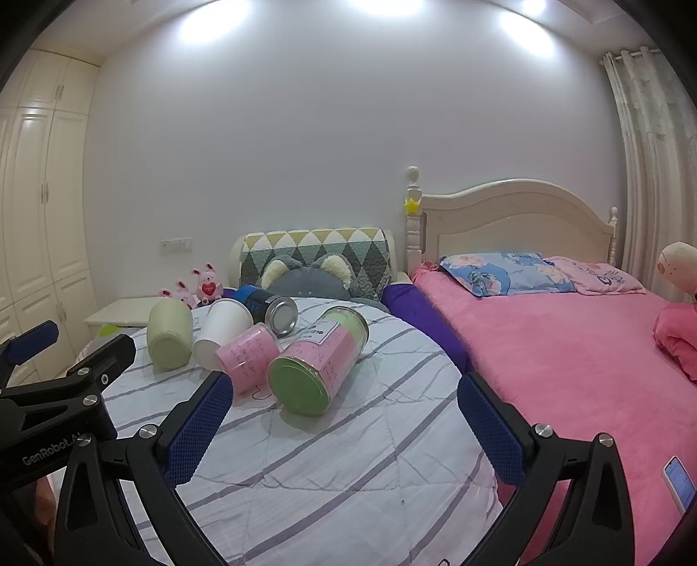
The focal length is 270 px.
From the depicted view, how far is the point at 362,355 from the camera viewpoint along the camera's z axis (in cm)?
33.9

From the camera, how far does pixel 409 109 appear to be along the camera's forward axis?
1.066 m

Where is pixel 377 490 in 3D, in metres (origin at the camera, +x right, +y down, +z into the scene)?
(0.024, 0.136, 0.154)

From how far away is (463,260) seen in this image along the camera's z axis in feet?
3.720

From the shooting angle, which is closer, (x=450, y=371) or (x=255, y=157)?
(x=450, y=371)

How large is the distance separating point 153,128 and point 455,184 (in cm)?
174.7

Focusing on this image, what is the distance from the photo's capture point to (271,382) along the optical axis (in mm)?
234

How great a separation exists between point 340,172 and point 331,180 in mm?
61

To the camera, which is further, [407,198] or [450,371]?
[407,198]

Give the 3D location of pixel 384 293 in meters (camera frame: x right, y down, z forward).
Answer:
(0.162, -0.019, 1.074)

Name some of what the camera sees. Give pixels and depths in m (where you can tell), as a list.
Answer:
- green-lidded can (318, 359): 0.228 m
- phone (679, 483)
- pink cup (248, 352): 0.267 m
- pink bed (566, 361): 0.485 m

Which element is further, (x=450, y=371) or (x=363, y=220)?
(x=363, y=220)

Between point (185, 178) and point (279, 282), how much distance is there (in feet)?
2.831

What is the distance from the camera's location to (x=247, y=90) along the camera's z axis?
102.3 cm

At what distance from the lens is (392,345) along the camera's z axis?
14.01 inches

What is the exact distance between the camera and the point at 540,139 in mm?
1063

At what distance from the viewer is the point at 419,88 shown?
3.350 feet

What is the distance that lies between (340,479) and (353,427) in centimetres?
5.7
